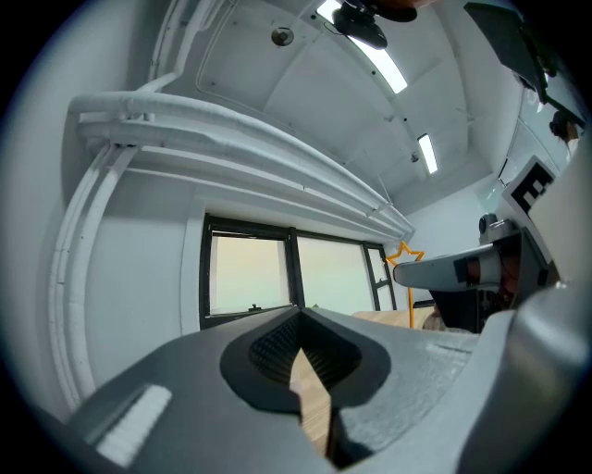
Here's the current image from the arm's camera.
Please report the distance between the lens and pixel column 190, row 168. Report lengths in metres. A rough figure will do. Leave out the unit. 0.9
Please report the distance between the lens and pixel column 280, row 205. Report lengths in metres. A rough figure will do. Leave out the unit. 1.3
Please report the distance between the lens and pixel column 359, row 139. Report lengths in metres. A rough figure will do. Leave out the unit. 2.0
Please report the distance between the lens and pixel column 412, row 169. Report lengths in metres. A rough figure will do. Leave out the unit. 2.6
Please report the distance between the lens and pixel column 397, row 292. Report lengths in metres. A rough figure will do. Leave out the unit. 2.6
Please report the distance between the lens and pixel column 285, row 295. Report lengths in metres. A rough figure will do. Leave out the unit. 1.3
